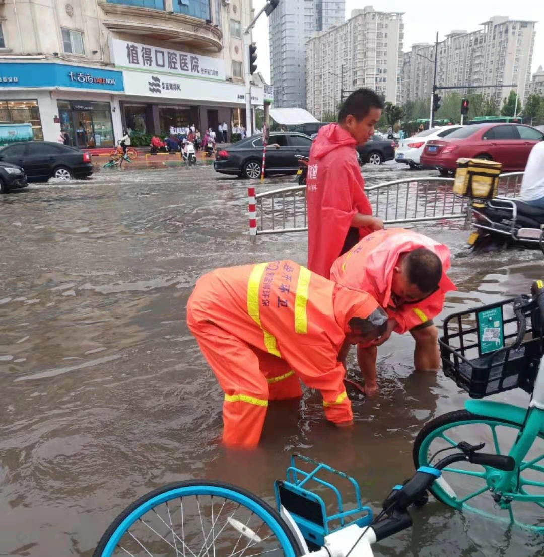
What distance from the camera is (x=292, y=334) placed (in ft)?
7.98

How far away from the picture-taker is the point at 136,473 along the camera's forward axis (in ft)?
8.64

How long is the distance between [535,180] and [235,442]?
4685 mm

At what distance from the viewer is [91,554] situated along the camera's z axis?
213cm

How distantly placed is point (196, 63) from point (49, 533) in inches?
1443

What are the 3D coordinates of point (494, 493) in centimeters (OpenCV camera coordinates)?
(87, 84, 201)

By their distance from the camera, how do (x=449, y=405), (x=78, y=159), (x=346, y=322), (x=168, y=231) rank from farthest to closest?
(x=78, y=159) > (x=168, y=231) > (x=449, y=405) > (x=346, y=322)

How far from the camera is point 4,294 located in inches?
221

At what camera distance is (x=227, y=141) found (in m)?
37.8

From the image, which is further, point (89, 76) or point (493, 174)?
point (89, 76)

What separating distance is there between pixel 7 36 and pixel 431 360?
27.6 m

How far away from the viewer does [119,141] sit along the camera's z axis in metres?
25.6

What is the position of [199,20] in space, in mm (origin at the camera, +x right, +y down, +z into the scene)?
(-4614, -16461, 32875)

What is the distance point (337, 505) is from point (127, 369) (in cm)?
200

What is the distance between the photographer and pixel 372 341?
2.61 meters

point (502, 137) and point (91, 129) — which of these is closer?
point (502, 137)

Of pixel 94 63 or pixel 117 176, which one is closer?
pixel 117 176

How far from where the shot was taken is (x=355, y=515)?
7.34 ft

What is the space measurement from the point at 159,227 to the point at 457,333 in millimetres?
7603

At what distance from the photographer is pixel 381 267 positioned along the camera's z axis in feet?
8.64

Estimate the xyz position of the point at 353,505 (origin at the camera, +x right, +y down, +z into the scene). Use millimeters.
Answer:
(377, 1047, 2369)

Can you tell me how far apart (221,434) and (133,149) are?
25.7m

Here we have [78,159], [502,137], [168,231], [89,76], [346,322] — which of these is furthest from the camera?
[89,76]
